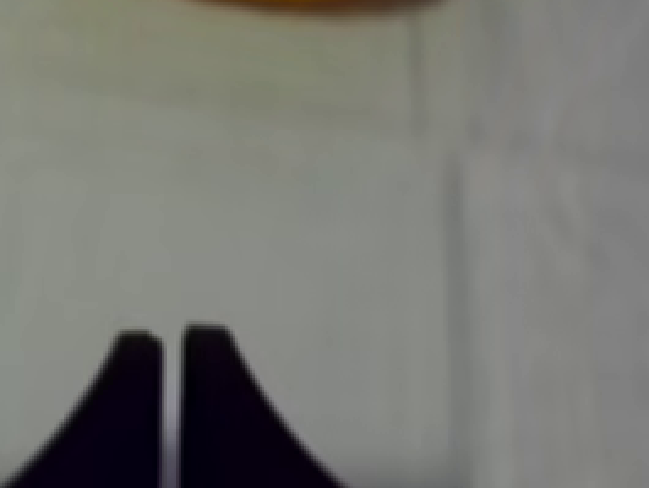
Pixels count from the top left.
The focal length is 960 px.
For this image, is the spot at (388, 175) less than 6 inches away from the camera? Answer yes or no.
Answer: No
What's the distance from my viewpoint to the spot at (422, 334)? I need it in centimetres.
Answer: 28.5
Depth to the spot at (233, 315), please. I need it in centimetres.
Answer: 27.4
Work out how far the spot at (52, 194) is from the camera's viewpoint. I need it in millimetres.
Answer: 274
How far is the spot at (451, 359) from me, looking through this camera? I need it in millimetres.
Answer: 285
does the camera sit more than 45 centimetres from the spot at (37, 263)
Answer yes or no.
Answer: No
